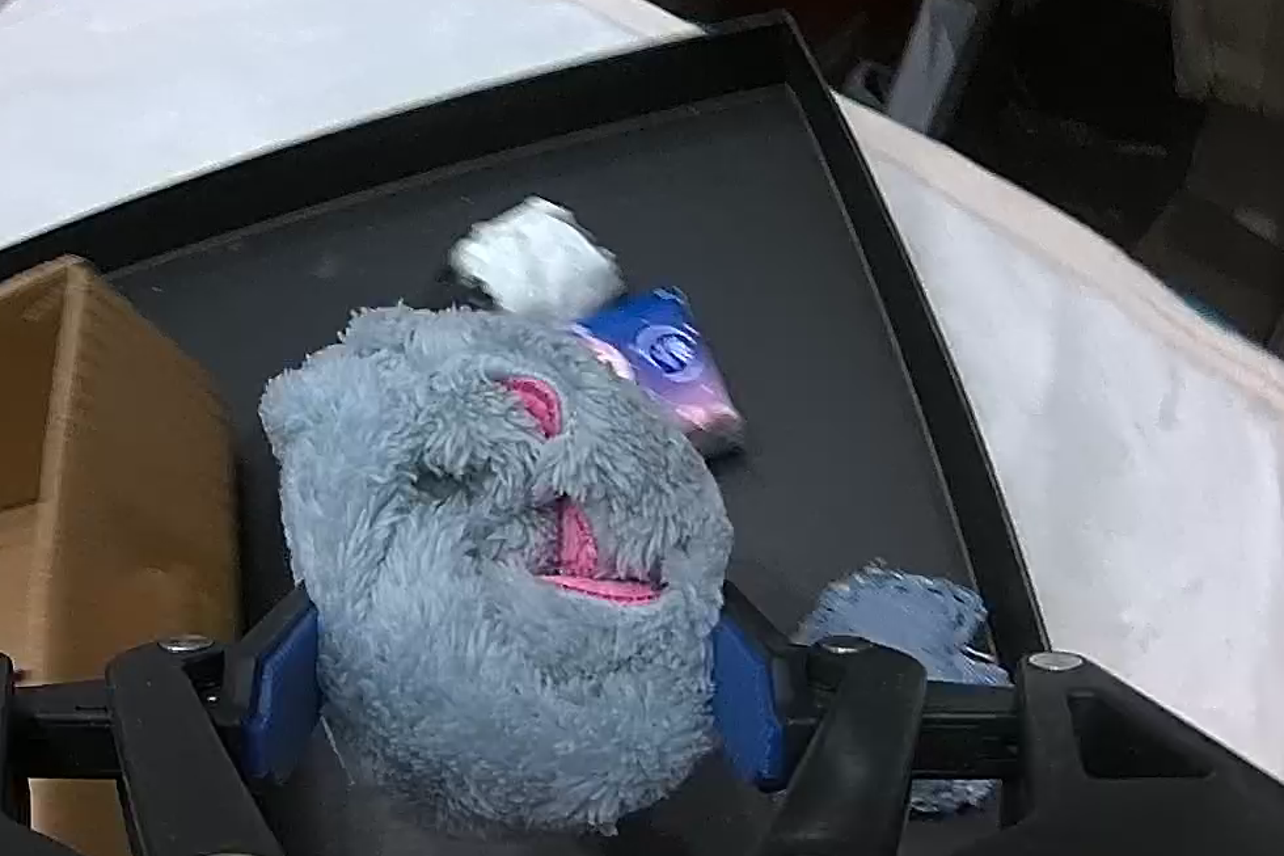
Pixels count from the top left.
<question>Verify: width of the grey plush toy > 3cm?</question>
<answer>yep</answer>
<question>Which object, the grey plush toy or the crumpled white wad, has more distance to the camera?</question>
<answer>The more distant is the crumpled white wad.</answer>
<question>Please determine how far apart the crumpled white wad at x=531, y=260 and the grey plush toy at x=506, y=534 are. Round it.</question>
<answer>About 16cm apart.</answer>
